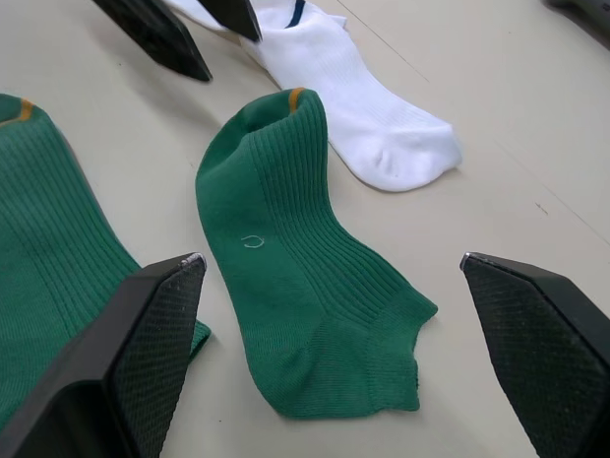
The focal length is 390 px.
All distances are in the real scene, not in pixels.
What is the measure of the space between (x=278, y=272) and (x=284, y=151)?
0.063m

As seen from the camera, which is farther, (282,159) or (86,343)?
(282,159)

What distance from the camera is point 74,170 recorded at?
7.98 inches

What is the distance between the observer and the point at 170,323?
7.8cm

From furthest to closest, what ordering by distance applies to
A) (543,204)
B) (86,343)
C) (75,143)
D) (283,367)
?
(543,204)
(75,143)
(283,367)
(86,343)

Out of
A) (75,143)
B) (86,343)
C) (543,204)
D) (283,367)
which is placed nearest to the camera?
(86,343)

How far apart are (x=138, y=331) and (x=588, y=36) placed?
23.49 inches

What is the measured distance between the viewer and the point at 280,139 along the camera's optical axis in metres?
0.201

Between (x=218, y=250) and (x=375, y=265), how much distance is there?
0.082 meters

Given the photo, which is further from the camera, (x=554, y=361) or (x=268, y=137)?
(x=268, y=137)

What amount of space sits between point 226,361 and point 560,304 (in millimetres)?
137

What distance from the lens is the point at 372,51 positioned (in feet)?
1.111

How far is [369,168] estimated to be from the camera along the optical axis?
25.8 cm

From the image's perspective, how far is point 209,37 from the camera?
29.3cm

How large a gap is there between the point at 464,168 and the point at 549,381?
24.2 cm

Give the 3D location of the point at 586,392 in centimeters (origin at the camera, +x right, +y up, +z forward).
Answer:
(4.5, -2.6, 6.0)

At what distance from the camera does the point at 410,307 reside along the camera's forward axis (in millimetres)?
199

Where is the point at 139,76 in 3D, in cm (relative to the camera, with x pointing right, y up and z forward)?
(-11.1, 10.2, 25.5)

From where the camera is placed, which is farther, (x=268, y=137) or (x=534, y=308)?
(x=268, y=137)

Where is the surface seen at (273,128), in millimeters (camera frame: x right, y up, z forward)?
(-17, 53, 204)

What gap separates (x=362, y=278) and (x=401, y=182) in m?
0.088

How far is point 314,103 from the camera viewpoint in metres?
0.207

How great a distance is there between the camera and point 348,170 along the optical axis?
0.842 feet
